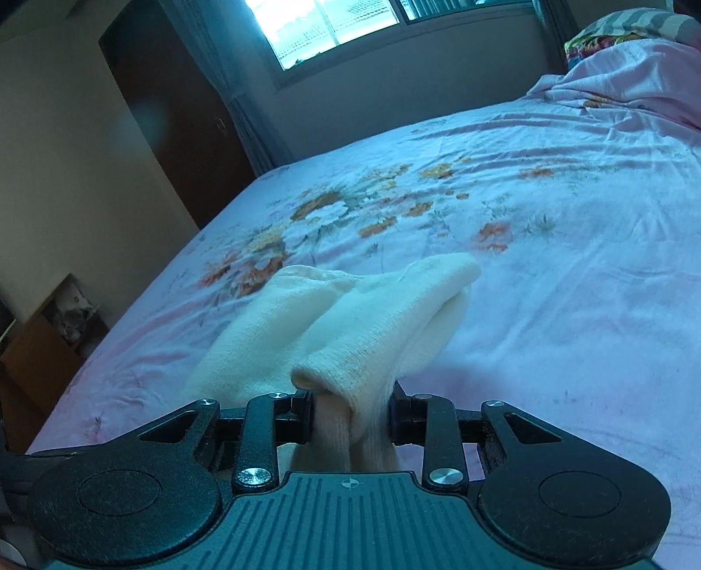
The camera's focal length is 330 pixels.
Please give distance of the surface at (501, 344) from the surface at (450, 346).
42 mm.
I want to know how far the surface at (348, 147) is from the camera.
1099 mm.
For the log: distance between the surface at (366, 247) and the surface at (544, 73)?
1703 mm.
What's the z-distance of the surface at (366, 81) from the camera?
1524 mm.
